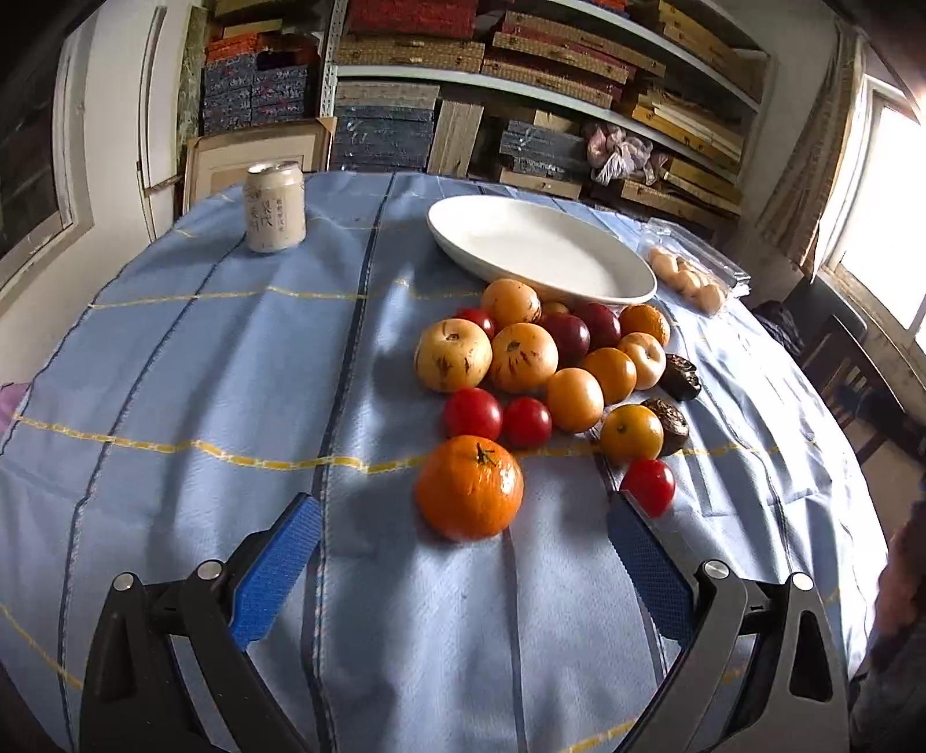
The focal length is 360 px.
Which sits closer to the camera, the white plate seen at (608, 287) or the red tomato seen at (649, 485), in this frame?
It looks like the red tomato is nearer.
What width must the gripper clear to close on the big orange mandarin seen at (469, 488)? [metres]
My estimate is 0.044 metres.
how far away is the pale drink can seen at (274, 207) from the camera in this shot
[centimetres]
Around 26.7 centimetres.
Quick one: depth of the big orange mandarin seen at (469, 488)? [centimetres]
The big orange mandarin seen at (469, 488) sits about 13.4 centimetres away.
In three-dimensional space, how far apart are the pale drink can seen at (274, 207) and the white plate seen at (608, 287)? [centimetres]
I get 35.4 centimetres.
